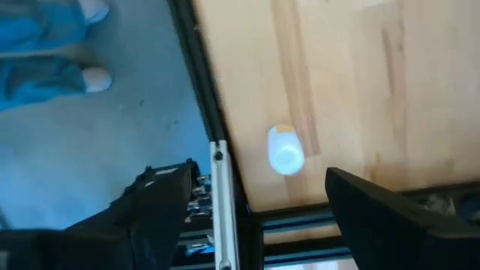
Query: Exercise: find the lateral displacement from the fingertips to the white cap at 286,151. Use centimeters. Tell me briefly.
Result: For the white cap at 286,151: 3.2 cm to the right.
Query: how far forward along the gripper's axis is the white cap at 286,151 relative to the finger tips
Use centimeters. Tell me briefly.
Result: 10.7 cm or so.
